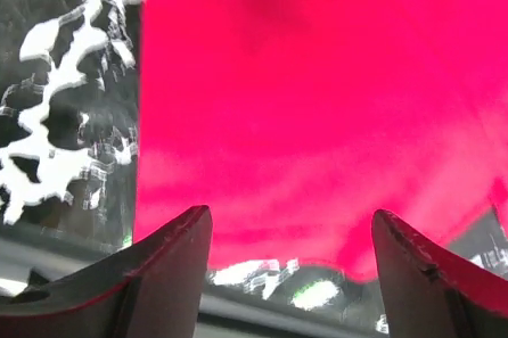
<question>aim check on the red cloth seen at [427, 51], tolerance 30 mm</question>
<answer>No</answer>
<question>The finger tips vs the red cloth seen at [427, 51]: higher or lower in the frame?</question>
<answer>Lower</answer>
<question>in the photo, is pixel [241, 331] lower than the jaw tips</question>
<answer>Yes</answer>
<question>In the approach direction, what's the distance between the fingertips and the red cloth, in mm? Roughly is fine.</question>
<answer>53 mm</answer>
